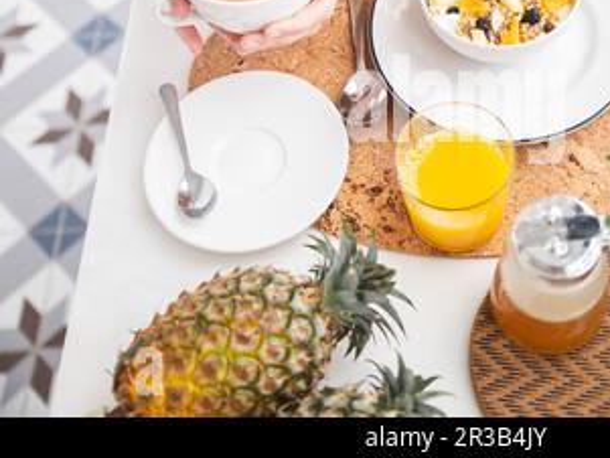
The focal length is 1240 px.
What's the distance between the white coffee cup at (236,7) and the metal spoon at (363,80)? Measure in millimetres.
roughly 154 mm
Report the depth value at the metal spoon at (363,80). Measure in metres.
I'd estimate 1.050 m.
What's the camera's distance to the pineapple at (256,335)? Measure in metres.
Estimated at 0.853 m.
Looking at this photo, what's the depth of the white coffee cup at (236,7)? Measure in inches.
Somewhere near 36.7 in.
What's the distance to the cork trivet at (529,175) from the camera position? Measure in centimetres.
Its depth is about 100.9 cm.
